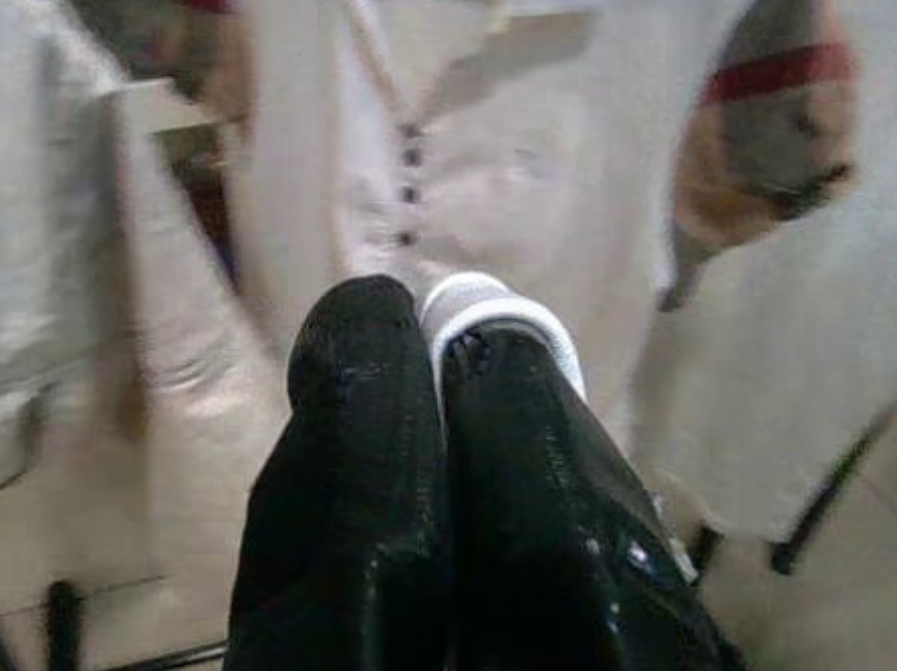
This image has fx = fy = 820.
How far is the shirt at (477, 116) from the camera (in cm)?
48.4
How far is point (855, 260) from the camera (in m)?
0.56
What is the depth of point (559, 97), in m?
0.44
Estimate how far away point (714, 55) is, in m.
0.39
